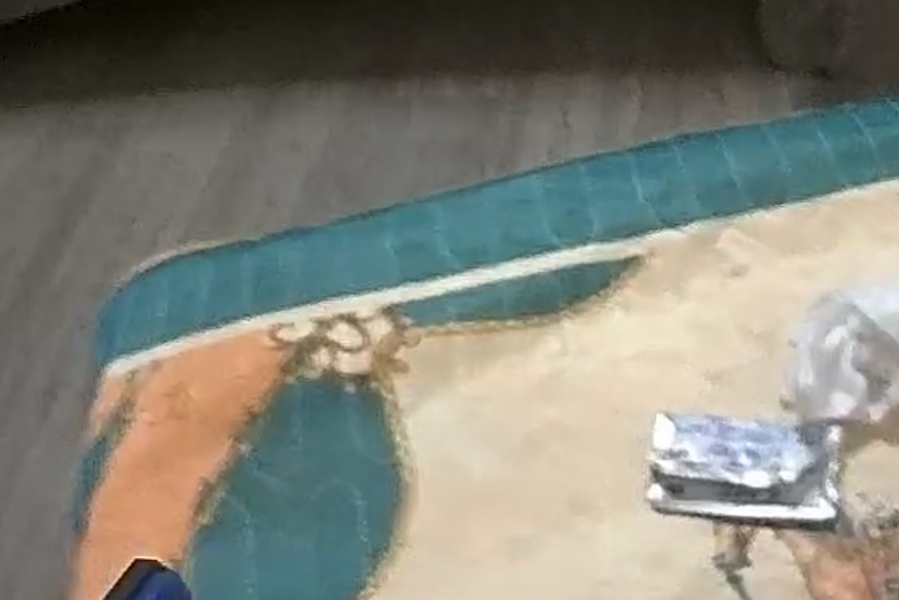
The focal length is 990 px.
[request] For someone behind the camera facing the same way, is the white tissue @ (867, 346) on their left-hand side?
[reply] No.
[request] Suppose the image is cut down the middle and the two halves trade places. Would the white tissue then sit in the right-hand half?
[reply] No.
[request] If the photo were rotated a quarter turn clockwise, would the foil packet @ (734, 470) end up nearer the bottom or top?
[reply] Bottom.
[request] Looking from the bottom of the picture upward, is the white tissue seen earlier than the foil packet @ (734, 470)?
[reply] No.
